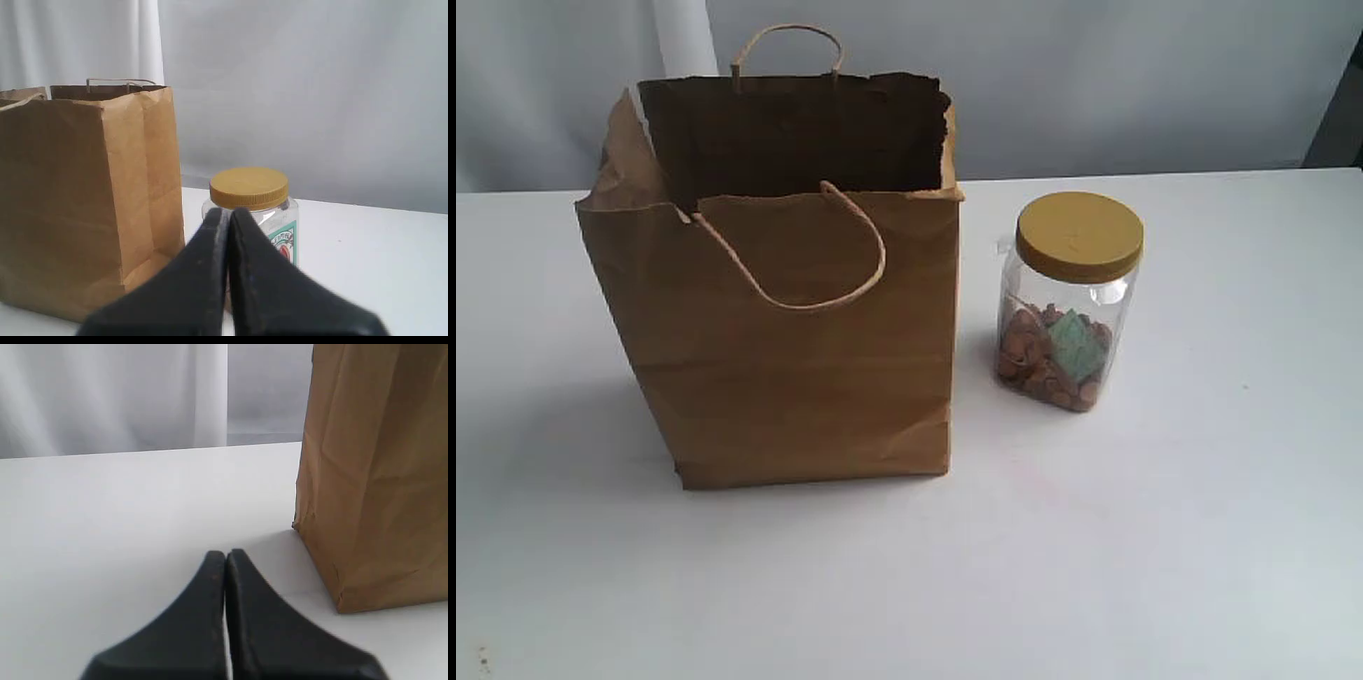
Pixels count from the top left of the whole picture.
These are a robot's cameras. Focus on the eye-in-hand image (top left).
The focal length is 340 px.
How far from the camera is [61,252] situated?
1.274 feet

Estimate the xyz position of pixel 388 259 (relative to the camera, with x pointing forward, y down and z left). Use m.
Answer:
(0.517, 0.156, -0.246)

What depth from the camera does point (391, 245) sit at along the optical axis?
21.78 inches

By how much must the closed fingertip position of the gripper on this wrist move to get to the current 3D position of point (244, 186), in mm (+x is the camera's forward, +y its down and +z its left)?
(267, 3, -22)

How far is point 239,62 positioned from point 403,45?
1.116 feet

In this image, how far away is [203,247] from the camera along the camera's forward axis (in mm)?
87

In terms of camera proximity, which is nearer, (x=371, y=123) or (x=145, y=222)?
(x=145, y=222)

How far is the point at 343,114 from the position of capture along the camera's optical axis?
745mm

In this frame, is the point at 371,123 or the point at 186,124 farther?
the point at 186,124

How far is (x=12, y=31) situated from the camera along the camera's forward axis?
982mm

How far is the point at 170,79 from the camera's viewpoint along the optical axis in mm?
900

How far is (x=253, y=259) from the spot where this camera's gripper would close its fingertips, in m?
0.040

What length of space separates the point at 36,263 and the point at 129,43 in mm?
594

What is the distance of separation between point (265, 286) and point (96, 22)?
943 mm

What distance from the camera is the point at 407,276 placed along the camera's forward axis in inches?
18.80

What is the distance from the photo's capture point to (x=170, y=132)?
1.452 ft

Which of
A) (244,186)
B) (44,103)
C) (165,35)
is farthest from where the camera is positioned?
(165,35)

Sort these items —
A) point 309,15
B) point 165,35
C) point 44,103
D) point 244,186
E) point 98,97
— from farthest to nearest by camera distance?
point 165,35 → point 309,15 → point 98,97 → point 244,186 → point 44,103

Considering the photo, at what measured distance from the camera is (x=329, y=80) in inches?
29.01

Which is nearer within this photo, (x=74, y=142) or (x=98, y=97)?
(x=74, y=142)

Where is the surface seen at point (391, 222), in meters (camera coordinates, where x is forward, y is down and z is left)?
(0.618, 0.122, -0.299)

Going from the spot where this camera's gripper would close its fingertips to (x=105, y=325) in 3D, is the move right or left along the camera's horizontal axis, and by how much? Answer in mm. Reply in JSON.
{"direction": "left", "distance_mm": 19}

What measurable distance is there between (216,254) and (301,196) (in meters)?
0.785

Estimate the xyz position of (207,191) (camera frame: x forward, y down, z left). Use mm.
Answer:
(788, 87, 36)

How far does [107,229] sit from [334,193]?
57.9cm

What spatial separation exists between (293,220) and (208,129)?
0.551 meters

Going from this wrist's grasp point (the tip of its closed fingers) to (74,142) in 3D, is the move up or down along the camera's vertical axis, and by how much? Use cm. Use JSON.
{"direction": "up", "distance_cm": 4.5}
